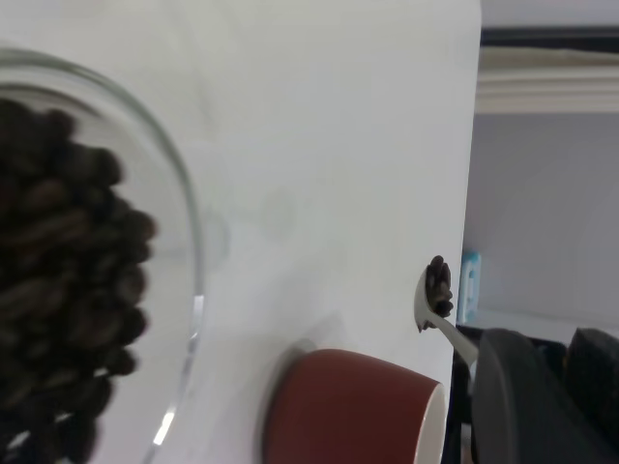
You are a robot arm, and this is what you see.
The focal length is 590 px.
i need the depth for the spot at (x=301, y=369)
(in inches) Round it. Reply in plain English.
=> 14in.
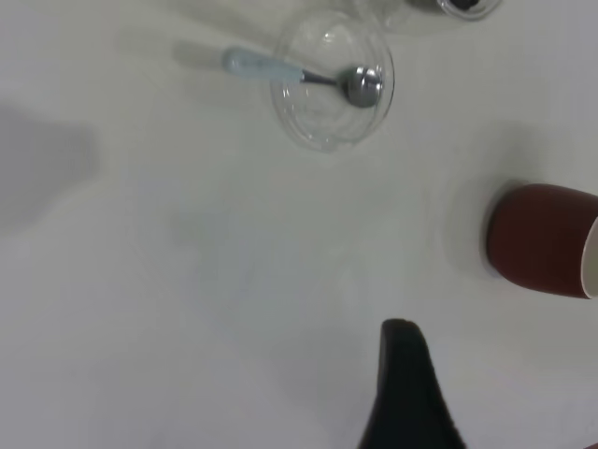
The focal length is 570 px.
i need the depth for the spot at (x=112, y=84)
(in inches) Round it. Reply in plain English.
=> 12in.
